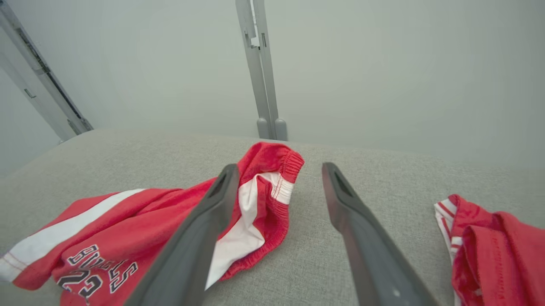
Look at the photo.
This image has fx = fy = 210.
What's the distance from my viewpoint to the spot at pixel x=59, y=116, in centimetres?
96.3 centimetres

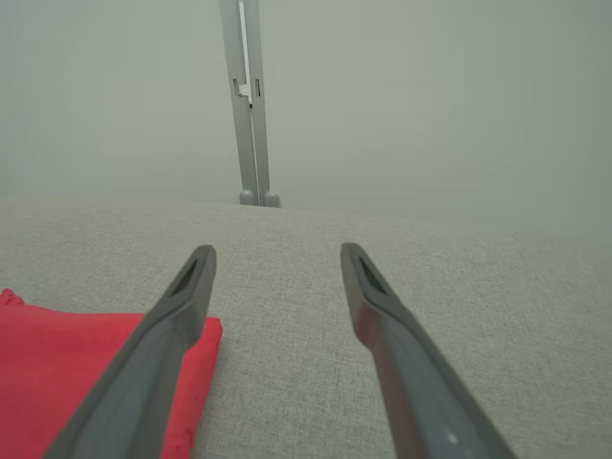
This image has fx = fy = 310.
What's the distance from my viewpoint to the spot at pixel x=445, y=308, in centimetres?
29.2 centimetres

